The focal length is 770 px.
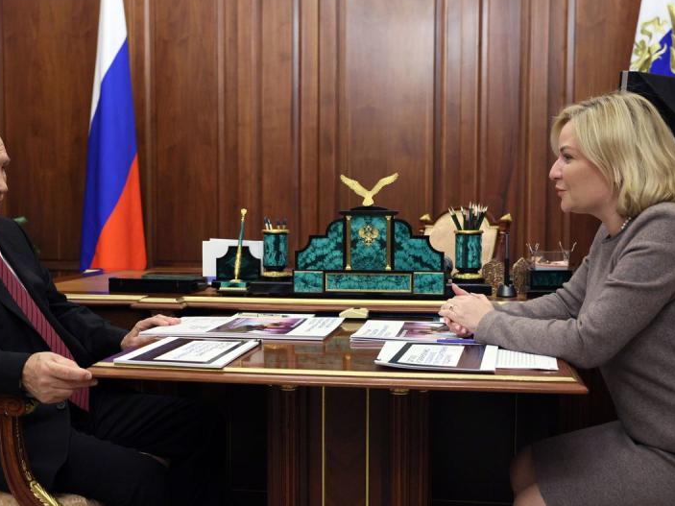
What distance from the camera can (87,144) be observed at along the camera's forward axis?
4182 millimetres

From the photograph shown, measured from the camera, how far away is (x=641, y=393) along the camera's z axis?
70.8 inches

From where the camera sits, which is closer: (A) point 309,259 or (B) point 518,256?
(A) point 309,259

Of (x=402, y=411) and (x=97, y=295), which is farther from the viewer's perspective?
(x=97, y=295)

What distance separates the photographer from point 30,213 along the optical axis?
14.3 feet

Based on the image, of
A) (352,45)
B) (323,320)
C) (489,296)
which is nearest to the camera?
(323,320)

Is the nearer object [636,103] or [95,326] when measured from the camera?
[636,103]

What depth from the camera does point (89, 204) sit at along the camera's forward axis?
4022mm

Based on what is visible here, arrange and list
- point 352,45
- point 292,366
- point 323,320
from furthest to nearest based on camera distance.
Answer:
point 352,45 > point 323,320 > point 292,366

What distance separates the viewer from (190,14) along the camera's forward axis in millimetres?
4126

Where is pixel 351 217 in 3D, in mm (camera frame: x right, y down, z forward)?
(49, -122, 2651)

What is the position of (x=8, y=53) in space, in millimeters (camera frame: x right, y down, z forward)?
(-1885, -1144, 4316)

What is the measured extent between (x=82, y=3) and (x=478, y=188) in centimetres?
242

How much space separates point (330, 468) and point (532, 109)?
266cm

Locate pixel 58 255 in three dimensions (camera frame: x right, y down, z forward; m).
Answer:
(-1.61, 0.02, 4.37)

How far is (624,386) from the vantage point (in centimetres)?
183

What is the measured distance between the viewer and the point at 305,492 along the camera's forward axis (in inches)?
73.4

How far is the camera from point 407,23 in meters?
4.01

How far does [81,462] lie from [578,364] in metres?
1.18

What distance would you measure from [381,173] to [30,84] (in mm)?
2065

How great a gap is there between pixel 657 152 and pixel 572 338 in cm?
50

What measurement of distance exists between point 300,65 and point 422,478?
2.74 meters

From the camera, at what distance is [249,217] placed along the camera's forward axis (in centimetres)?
418
